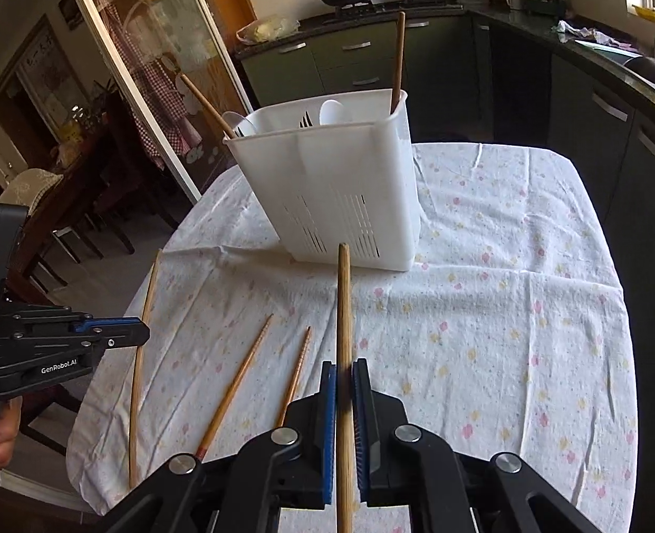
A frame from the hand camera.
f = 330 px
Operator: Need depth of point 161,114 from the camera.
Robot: 46.3 inches
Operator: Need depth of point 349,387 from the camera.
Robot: 4.3 inches
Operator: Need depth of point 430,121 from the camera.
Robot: 68.7 inches
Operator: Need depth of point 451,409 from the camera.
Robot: 8.2 inches
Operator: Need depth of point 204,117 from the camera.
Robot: 51.5 inches
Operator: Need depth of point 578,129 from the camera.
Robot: 23.8 inches
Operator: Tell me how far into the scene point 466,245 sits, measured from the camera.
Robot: 11.8 inches
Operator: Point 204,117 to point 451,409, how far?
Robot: 59.2 inches
